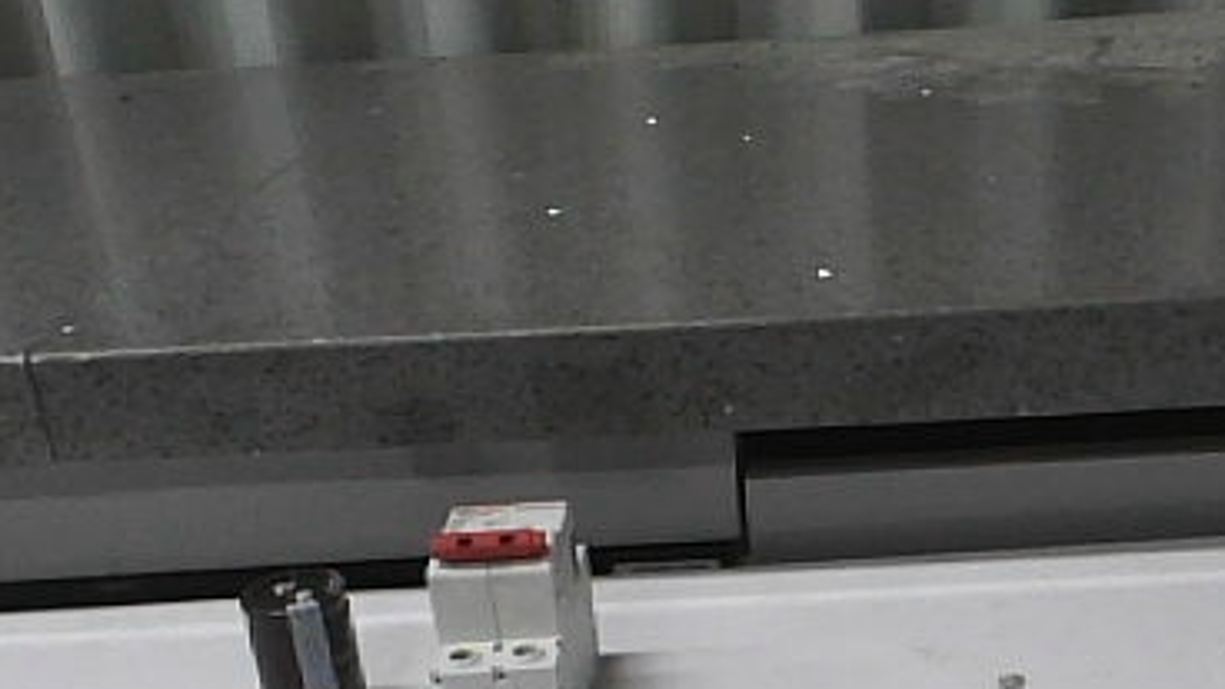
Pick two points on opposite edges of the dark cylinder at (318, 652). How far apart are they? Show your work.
Actual span ≈ 2.7 cm
Opposite edges: (259, 666), (353, 645)
Span in pixels = √((353 − 259)² + (666 − 645)²) = 96 px
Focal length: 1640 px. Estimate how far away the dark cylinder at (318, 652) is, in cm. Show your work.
Depth = focal length × actual span ÷ span in pixels = 1640 × 2.7 ÷ 96 = 46.1 cm
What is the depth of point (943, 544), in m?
0.58
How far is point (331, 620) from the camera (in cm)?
47.8
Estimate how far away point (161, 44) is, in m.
1.10
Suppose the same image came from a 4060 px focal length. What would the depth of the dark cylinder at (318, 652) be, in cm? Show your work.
Depth = focal length × actual span ÷ span in pixels = 4060 × 2.7 ÷ 96 = 114.2 cm
